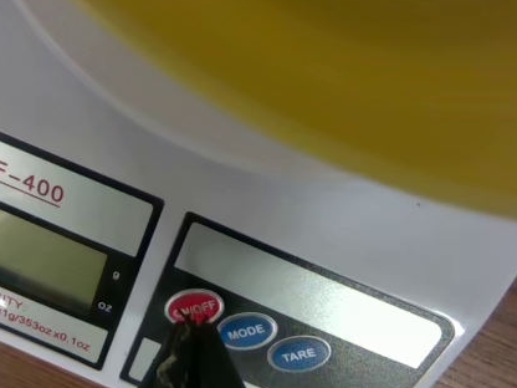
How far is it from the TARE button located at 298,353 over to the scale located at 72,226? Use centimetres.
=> 6 cm
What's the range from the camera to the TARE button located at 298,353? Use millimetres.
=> 102 mm
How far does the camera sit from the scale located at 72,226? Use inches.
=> 4 in
